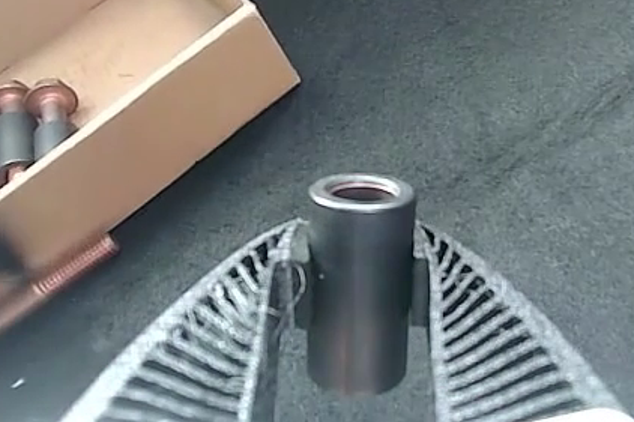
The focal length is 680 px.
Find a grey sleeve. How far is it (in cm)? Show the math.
Location: (358, 286)
Opposite edges: (357, 174), (357, 395)
Size in the image = 395 − 174 = 221 px
Real size ≈ 4.0 cm
Distance = focal length × real size / size in the image = 680 × 4.0 / 221 = 12.3 cm
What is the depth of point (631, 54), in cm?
24.2
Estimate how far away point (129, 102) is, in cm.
23.5
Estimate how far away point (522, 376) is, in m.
0.092
